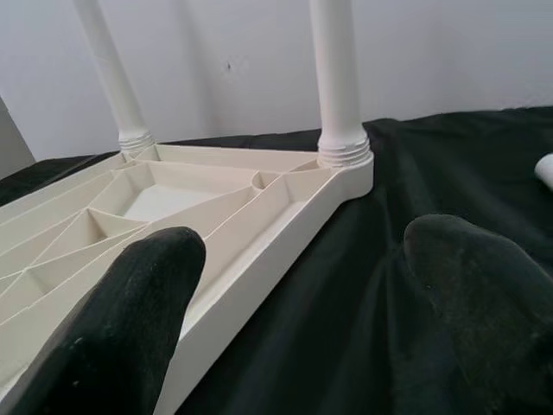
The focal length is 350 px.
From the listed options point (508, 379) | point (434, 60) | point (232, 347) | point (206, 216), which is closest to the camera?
point (508, 379)

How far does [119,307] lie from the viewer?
0.198 ft

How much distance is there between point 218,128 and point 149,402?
1.956 ft

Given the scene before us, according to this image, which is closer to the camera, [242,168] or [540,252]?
[540,252]

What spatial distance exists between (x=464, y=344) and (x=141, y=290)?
6.9 cm

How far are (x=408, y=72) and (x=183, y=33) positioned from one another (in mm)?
367

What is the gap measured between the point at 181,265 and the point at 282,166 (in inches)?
12.33

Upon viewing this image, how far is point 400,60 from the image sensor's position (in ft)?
1.634

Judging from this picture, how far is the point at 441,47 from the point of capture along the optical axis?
0.478 m

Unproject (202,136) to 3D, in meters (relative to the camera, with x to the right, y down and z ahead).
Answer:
(-0.140, -0.124, 0.645)

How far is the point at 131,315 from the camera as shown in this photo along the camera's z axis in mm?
61

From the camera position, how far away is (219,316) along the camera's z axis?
20.7 cm

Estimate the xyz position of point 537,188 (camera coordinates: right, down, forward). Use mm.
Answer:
(220, -12, 294)

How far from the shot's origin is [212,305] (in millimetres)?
204

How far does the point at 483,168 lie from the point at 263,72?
0.369m

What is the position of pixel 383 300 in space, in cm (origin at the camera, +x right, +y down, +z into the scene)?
(6.4, 5.9, 21.2)

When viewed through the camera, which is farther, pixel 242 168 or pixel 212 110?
pixel 212 110

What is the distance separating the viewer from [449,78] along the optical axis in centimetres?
49.2

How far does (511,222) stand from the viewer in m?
0.258

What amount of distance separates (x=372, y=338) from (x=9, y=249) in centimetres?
33.8

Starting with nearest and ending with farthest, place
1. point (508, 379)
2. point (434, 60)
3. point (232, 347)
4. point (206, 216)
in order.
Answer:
point (508, 379) < point (232, 347) < point (206, 216) < point (434, 60)

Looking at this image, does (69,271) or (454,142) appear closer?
(69,271)

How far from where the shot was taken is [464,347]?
0.249 feet
